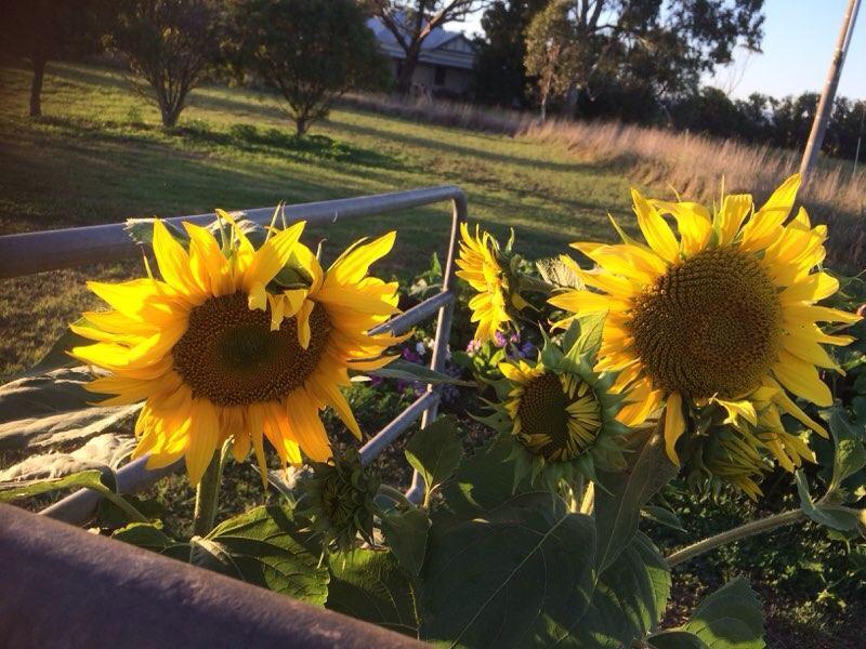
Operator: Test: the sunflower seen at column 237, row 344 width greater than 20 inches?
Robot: no
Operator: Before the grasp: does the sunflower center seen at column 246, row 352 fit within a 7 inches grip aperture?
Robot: yes
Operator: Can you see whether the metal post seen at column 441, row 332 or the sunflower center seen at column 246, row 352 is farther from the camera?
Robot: the metal post
